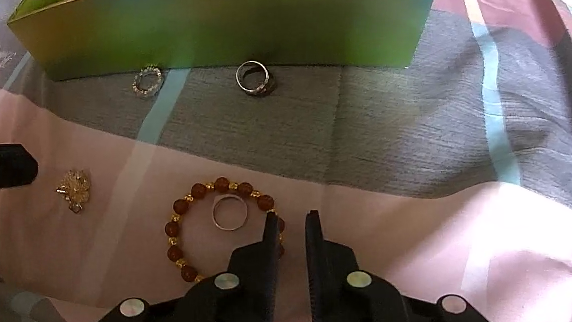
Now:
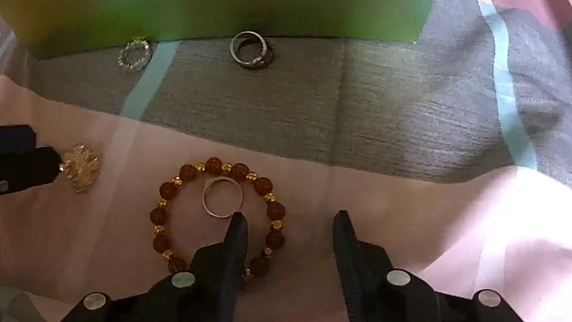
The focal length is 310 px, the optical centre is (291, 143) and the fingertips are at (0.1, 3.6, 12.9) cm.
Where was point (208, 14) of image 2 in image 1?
[216, 44]
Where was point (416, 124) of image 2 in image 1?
[407, 145]
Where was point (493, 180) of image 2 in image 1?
[475, 195]
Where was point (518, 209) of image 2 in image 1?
[500, 222]
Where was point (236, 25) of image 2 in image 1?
[242, 54]
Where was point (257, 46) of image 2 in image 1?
[260, 74]
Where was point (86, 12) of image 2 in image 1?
[100, 40]
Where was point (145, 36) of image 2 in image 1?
[157, 64]
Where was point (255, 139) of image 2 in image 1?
[260, 161]
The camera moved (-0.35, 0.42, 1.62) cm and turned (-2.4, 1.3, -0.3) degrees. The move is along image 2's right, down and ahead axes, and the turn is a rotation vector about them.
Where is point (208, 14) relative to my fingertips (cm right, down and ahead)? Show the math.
Same point in image 1: (216, 44)
Lens distortion: too large to triangulate
Depth ≈ 15.1 cm
Right of the camera ≈ -4.4 cm
Down from the camera ≈ -6.9 cm
From the fingertips = (right, down, depth) - fingertips = (-4.4, -6.9, 15.1) - (0.1, 3.6, 12.9) = (-4.5, -10.5, 2.2) cm
Would closing now pinch that exact spot? no
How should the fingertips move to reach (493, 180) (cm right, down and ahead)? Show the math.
Same point in image 1: (475, 195)
Lens distortion: too large to triangulate
Depth ≈ 11.9 cm
Right of the camera ≈ 9.2 cm
Down from the camera ≈ 1.7 cm
From the fingertips = (right, down, depth) - fingertips = (9.2, 1.7, 11.9) - (0.1, 3.6, 12.9) = (9.1, -1.9, -1.0) cm
Would closing now pinch that exact spot? no
